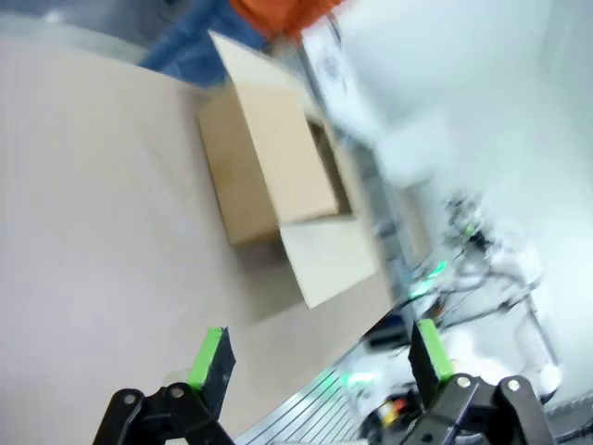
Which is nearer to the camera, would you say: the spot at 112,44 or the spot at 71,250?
the spot at 71,250
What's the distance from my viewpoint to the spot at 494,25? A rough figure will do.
183 centimeters
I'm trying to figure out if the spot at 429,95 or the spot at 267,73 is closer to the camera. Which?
the spot at 267,73
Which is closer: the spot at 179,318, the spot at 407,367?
the spot at 179,318
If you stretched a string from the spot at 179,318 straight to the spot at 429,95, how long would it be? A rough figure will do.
292 centimeters
